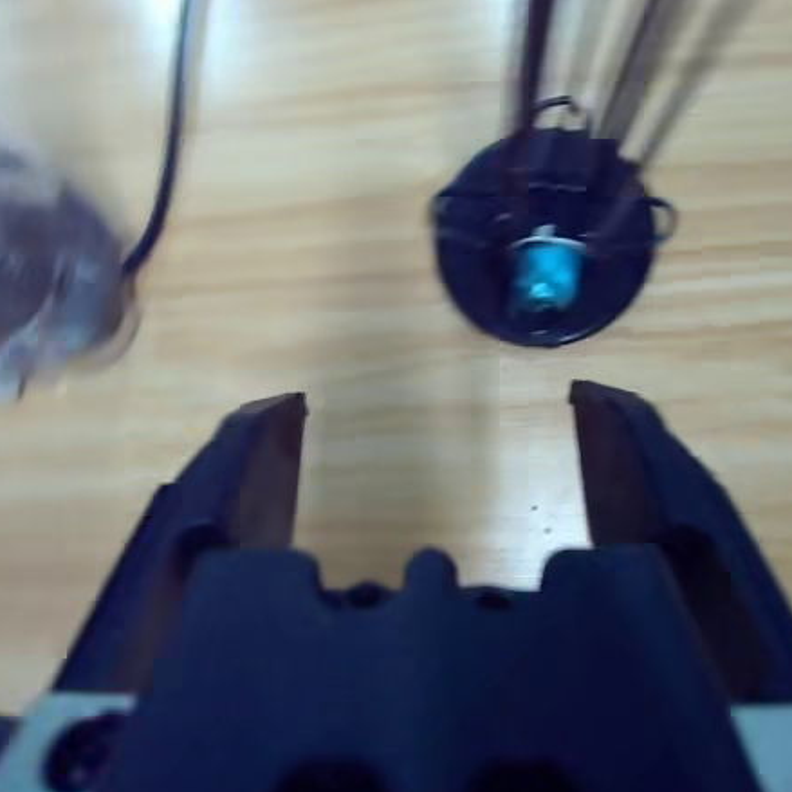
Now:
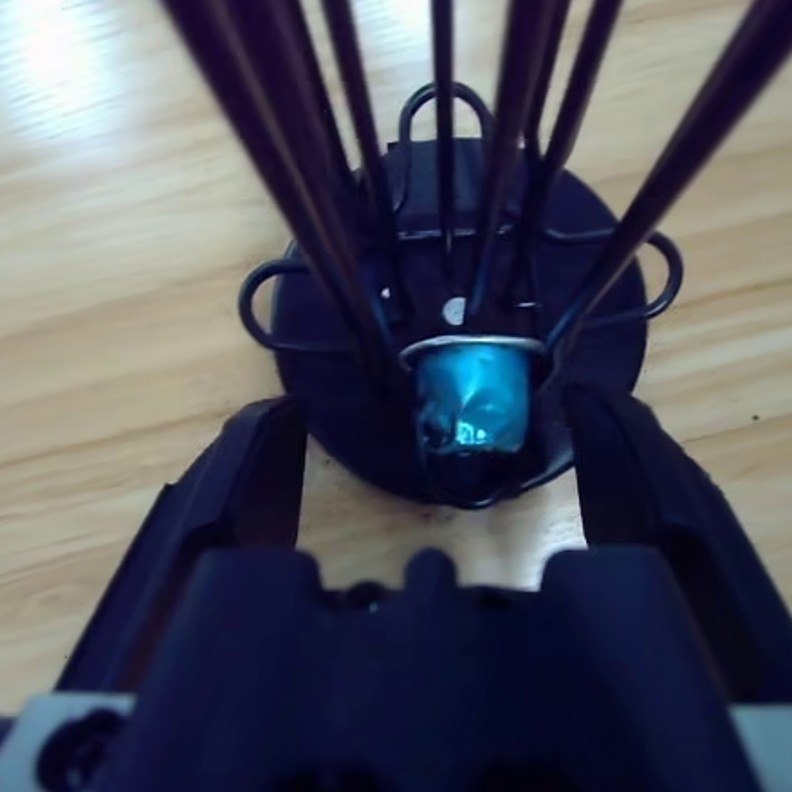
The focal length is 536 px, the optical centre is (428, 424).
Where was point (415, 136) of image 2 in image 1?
[538, 125]
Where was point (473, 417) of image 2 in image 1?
[544, 283]
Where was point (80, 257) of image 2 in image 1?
[327, 167]
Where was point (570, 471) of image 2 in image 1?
[592, 337]
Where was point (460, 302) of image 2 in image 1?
[551, 226]
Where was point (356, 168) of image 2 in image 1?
[499, 138]
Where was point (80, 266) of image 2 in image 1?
[326, 172]
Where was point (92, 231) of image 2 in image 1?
[336, 153]
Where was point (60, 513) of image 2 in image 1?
[298, 312]
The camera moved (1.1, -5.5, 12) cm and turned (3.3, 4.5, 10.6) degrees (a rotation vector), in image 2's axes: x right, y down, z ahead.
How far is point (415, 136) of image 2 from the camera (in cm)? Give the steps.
Same point in image 1: (538, 125)
Lens distortion: small
Without the rotation = (538, 125) rotated by (-3.3, -4.5, -10.6) degrees = (441, 156)
Parallax in x = 441 − 415 = 26 px
Pixels from centre = 441 − 428 = 13 px
Depth = (focal length × move right − pixels from centre × move ahead) / parallax = (536 × 1.1 − 13 × 12) / 26 = (589.6 − 156) / 26 = 433.6 / 26 = 16.7 cm
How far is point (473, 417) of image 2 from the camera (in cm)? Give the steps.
Same point in image 1: (544, 283)
Lens distortion: small
Without the rotation = (544, 283) rotated by (-3.3, -4.5, -10.6) degrees = (475, 302)
Parallax in y = 302 − 417 = -115 px
Pixels from centre = 302 − 424 = -122 px
Depth = (focal length × move down − pixels from centre × move ahead) / parallax = (536 × (-5.5) − (-122) × 12) / (-115) = (-2948 − (-1464)) / (-115) = -1484 / (-115) = 12.9 cm
